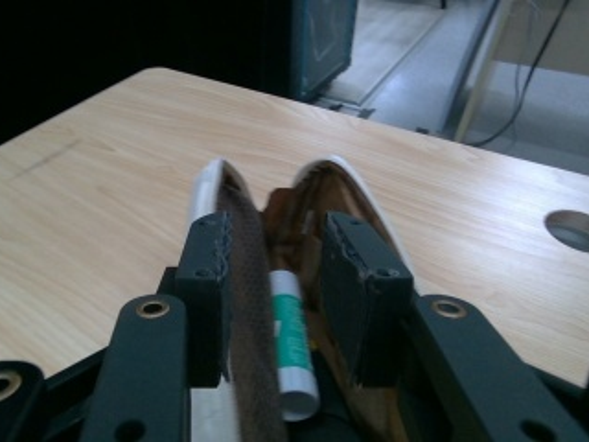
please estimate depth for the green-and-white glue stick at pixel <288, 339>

21.1 centimetres.

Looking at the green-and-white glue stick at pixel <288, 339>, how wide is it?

1.8 centimetres.

